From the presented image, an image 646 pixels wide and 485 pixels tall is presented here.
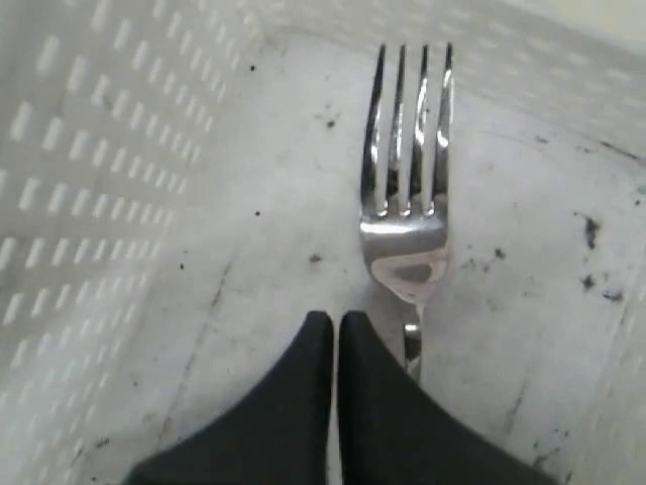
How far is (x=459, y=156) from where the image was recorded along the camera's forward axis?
14.3cm

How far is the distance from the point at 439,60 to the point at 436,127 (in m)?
0.02

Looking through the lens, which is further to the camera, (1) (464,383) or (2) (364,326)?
(1) (464,383)

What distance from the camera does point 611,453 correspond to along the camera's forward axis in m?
0.14

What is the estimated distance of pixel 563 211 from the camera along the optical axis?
0.462 feet

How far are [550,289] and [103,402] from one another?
136 mm

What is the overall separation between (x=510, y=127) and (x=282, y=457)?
0.12 m

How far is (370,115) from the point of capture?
14.4 cm

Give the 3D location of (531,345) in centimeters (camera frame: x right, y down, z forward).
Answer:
(5.9, 3.5, 14.2)

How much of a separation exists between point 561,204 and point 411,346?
0.191 ft

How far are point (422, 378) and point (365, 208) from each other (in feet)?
0.17

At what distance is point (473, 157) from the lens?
142mm

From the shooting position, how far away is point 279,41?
0.15 m

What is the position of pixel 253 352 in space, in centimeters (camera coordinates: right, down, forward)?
(-2.0, 3.8, 14.7)

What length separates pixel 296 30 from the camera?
145mm

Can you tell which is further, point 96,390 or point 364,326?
point 96,390

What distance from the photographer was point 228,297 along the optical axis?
14.8 centimetres

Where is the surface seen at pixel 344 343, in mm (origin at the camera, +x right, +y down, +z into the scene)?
(5, 24, 100)

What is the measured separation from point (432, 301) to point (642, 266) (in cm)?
5.8

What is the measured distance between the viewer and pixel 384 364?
9.0 centimetres
